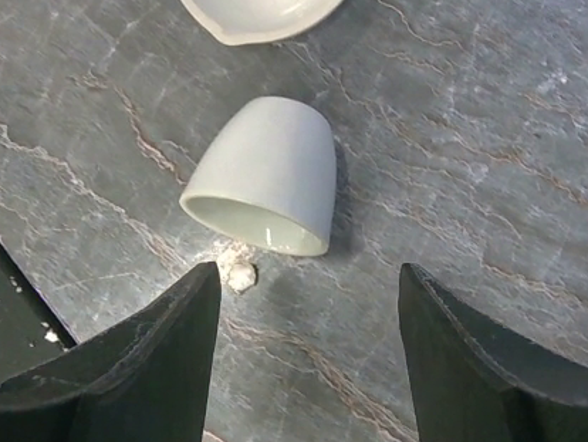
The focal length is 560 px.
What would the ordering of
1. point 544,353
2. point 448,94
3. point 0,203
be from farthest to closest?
point 0,203 > point 448,94 > point 544,353

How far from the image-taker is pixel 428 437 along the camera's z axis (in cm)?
11.5

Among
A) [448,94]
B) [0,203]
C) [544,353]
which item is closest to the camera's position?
[544,353]

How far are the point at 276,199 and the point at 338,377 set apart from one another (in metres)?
0.068

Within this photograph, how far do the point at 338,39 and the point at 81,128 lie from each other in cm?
9.9

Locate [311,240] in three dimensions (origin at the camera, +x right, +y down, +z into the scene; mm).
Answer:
(5, 6, 166)

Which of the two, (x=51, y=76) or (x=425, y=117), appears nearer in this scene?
(x=425, y=117)

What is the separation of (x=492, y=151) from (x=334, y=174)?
0.056 m

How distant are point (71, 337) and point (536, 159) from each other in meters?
0.168

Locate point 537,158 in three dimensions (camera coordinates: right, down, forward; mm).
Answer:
(79, -20, 176)

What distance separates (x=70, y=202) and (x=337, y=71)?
0.106 meters

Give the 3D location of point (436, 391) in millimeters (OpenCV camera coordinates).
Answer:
(27, 32, 106)

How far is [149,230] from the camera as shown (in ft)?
0.641

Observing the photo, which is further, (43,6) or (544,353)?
(43,6)

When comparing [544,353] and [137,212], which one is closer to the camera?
[544,353]

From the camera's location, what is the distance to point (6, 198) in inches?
8.12

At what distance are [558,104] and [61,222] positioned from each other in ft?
0.577

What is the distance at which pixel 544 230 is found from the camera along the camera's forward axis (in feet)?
0.569

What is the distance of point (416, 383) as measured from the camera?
0.126 metres

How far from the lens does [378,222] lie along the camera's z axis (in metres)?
0.183

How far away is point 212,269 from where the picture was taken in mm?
146

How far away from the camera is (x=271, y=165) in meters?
0.149

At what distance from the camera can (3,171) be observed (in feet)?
0.681
